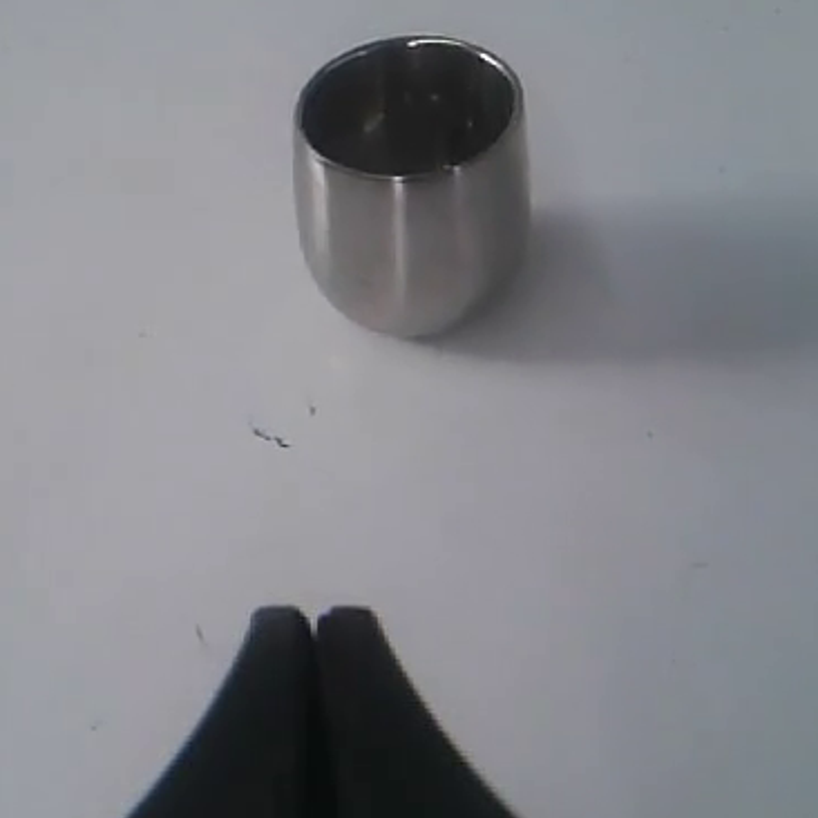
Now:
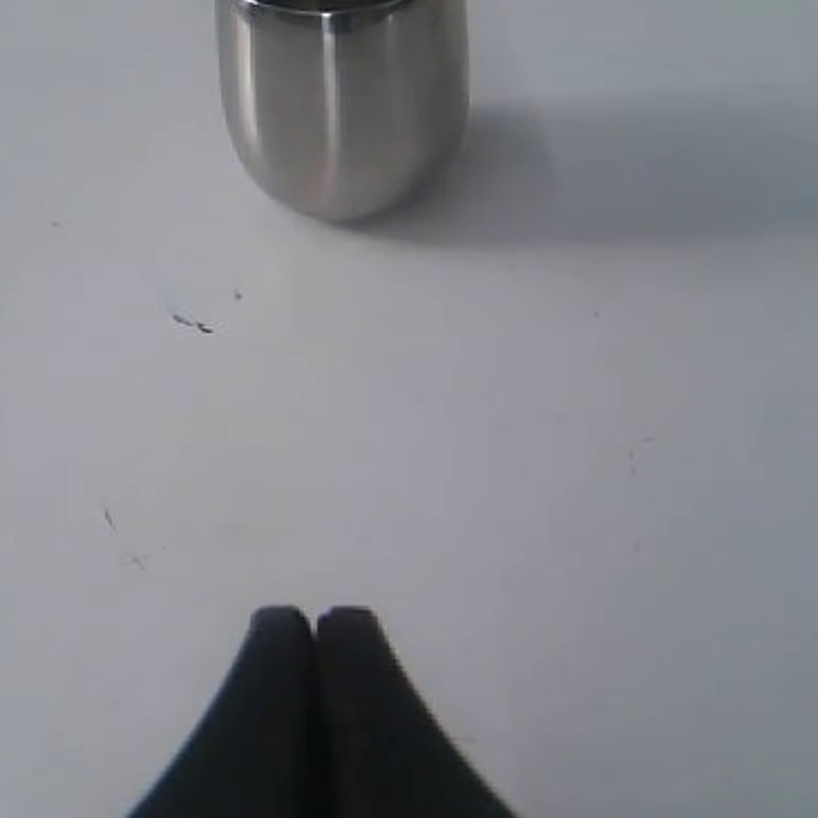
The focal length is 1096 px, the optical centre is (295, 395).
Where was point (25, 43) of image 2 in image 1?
[106, 139]
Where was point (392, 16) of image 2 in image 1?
[459, 169]
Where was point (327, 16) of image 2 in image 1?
[398, 179]
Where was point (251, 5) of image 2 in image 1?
[325, 163]
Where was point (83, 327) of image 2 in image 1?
[173, 443]
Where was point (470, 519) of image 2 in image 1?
[535, 648]
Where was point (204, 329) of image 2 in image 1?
[282, 444]
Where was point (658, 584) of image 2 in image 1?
[710, 719]
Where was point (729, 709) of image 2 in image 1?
out of view
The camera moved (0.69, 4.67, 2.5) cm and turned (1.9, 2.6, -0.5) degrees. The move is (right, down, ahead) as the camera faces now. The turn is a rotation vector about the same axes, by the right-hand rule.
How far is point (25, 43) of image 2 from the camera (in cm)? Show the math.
In image 1: (106, 139)
Lens distortion: small
With the camera's turn undone = (106, 139) rotated by (-1.9, -2.6, 0.5) degrees = (58, 173)
Shift in y = 173 - 43 = 130 px
Pixels from centre = 173 - 395 = -222 px
Depth = (focal length * move down - pixels from centre * move ahead) / shift = (1096 * 4.67 - (-222) * 2.5) / 130 = (5118.32 - (-555)) / 130 = 5673.32 / 130 = 43.6 cm
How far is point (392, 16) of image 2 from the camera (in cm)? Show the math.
In image 1: (459, 169)
Lens distortion: small
With the camera's turn undone = (459, 169) rotated by (-1.9, -2.6, 0.5) degrees = (409, 209)
Shift in y = 209 - 16 = 193 px
Pixels from centre = 209 - 395 = -186 px
Depth = (focal length * move down - pixels from centre * move ahead) / shift = (1096 * 4.67 - (-186) * 2.5) / 193 = (5118.32 - (-465)) / 193 = 5583.32 / 193 = 28.9 cm
